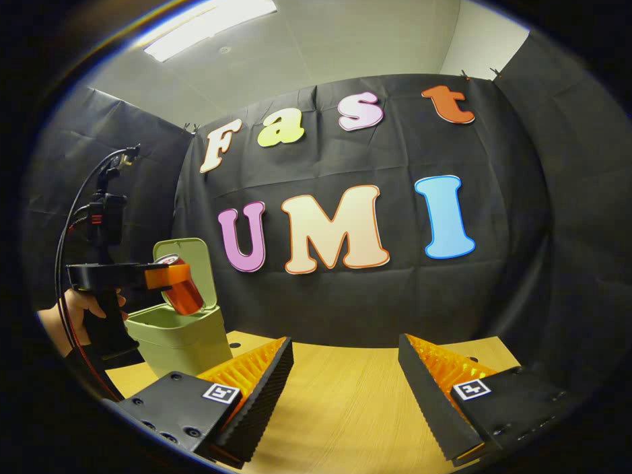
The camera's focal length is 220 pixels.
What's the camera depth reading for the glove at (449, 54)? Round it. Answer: no glove in view
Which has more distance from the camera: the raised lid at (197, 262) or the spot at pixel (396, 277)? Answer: the spot at pixel (396, 277)
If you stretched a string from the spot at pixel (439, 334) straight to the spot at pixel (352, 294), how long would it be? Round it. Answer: about 36 cm
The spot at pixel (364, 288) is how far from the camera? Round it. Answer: about 70 cm
